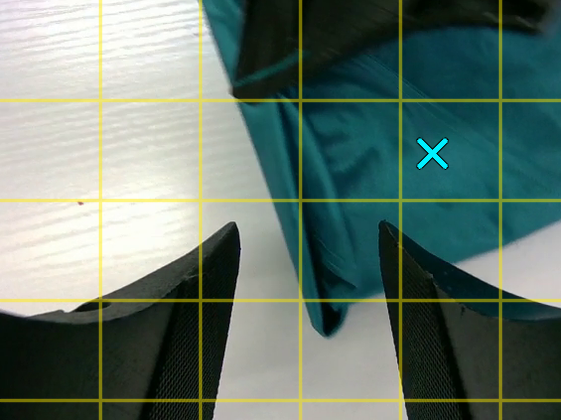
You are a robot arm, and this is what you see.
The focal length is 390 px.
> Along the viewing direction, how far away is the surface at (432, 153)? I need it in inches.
8.3 inches.
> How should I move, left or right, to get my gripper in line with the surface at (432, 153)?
Right.
